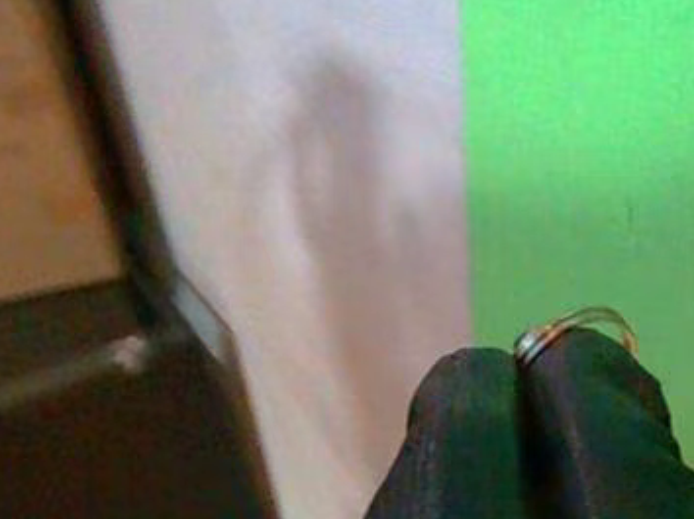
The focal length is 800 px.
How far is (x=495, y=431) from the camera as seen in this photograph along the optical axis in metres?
0.071

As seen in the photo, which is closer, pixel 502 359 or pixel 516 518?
pixel 516 518

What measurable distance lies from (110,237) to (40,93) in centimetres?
11.7

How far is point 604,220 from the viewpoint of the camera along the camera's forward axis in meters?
0.184

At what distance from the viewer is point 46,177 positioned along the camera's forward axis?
0.603 metres

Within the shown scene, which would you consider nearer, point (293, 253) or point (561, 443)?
point (561, 443)

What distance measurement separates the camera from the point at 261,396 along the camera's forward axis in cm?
56.4

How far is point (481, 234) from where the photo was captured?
9.48 inches

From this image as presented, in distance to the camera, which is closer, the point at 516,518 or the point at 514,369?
the point at 516,518

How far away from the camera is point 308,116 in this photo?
1.086ft

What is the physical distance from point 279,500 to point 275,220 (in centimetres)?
31.8

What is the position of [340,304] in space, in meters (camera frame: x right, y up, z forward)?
(-0.002, -0.021, 0.370)

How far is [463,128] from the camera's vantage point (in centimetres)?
23.0

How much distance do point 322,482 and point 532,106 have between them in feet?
1.200

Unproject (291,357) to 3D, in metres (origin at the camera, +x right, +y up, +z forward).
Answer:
(-0.032, -0.058, 0.469)

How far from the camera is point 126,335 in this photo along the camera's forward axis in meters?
0.585

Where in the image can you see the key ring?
[575,324]

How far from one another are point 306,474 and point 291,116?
27.9 cm
